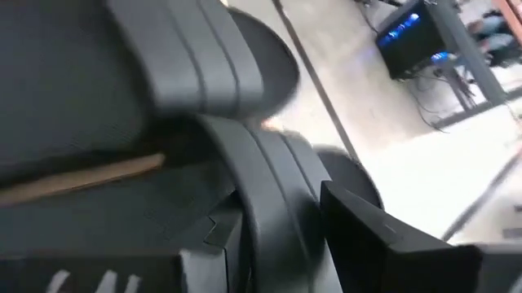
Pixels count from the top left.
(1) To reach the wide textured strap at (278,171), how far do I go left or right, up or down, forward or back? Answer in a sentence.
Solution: The end effector reaches the wide textured strap at (278,171) with its fingertips after moving 0.6cm to the left, 1.3cm up and 0.8cm back.
